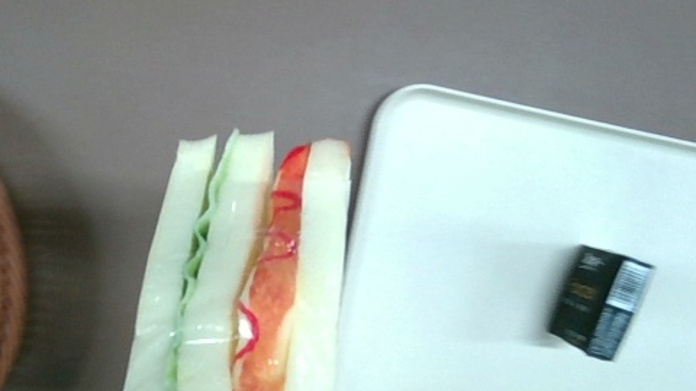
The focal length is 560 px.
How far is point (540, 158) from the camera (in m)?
0.418
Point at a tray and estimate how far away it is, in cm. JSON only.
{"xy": [485, 326], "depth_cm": 43.4}
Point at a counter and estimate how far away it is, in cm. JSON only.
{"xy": [267, 7], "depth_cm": 38.3}
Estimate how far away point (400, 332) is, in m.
0.428
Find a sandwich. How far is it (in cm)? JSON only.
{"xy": [239, 370], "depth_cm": 10.8}
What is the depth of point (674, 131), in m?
0.425
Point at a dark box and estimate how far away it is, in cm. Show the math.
Position in the image: (599, 303)
Edge pixels: (577, 346), (618, 256)
Size in the image = √((618 - 577)² + (346 - 256)²) = 99 px
Physical size ≈ 7.0 cm
Depth = focal length · physical size / size in the image = 560 · 7.0 / 99 = 39.6 cm
